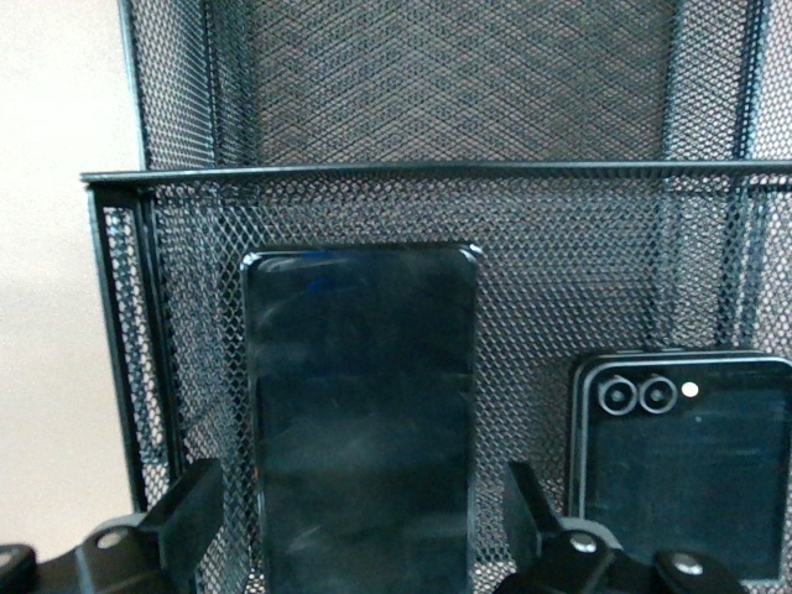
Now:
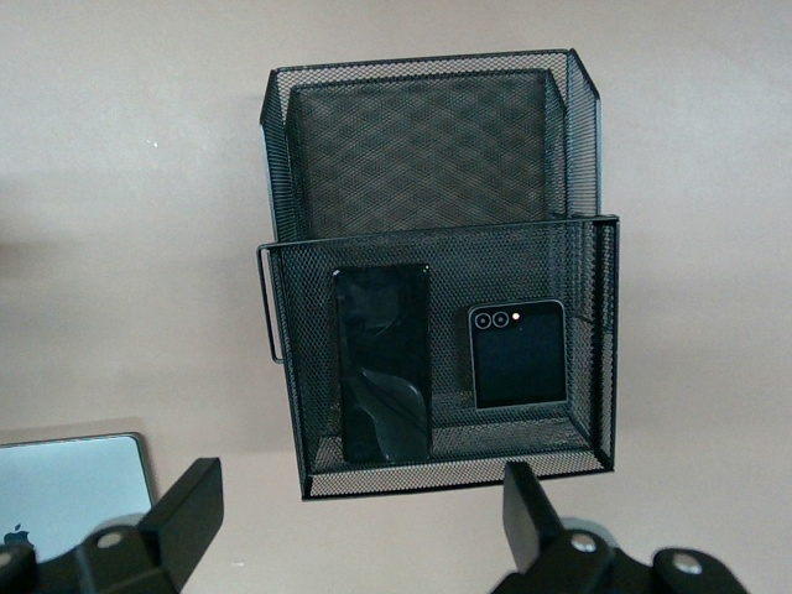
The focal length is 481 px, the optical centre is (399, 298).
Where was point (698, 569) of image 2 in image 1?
on the gripper
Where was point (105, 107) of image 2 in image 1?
out of view
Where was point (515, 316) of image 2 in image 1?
[689, 389]
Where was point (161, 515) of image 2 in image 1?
on the gripper
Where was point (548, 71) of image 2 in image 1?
out of view
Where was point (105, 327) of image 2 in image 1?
out of view
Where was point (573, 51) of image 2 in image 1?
out of view
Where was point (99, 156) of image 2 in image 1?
out of view
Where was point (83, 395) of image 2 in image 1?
out of view
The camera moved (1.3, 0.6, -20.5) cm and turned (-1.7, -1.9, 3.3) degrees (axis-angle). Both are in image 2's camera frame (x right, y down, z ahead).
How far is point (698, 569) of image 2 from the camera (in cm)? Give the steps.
In image 1: it moves with the camera, so can't triangulate
Depth by eye: about 9.3 cm
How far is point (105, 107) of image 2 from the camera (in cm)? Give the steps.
In image 1: out of view, so can't triangulate
Depth by eye: about 44.8 cm
